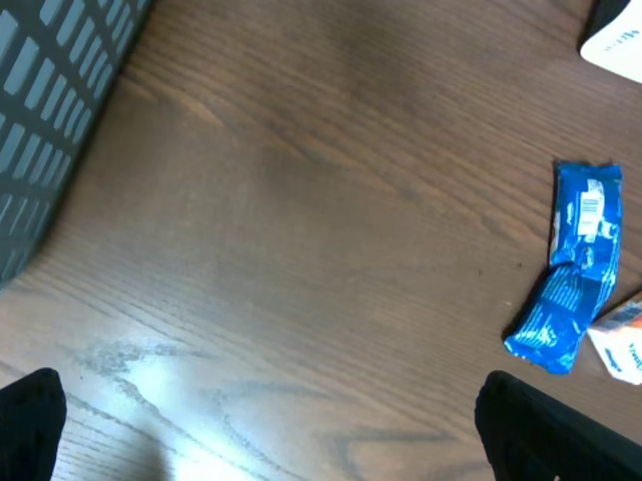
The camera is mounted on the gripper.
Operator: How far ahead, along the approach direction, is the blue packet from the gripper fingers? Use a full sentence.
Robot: Along the tool axis, the blue packet sits beyond the tool tip by 24.5 centimeters.
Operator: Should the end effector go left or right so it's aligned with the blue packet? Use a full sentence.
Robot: From the hand's current position, the blue packet is to the right.
